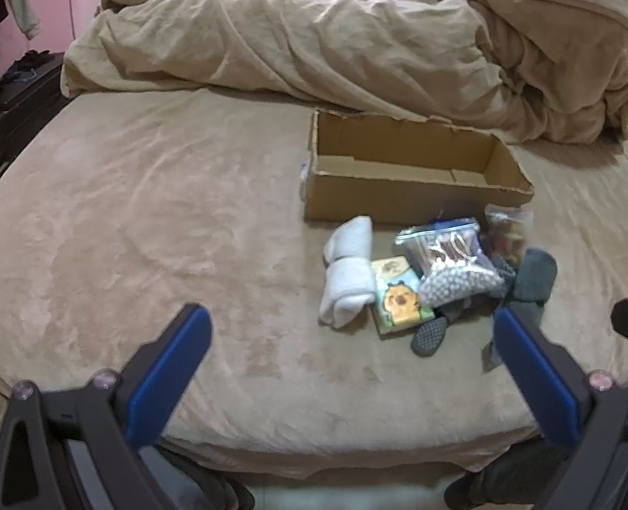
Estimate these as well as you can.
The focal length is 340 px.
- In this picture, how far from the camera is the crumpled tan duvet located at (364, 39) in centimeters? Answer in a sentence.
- Its depth is about 44.0 centimetres.
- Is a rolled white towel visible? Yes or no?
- yes
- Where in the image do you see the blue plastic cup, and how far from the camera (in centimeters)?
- I don't see the blue plastic cup anywhere in the frame.
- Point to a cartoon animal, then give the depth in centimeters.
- (400, 299), 28.1 centimetres
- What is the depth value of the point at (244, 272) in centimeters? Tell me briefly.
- Roughly 31.4 centimetres from the viewpoint.
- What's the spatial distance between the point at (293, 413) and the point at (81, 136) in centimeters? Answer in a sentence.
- That's roughly 50.1 centimetres.
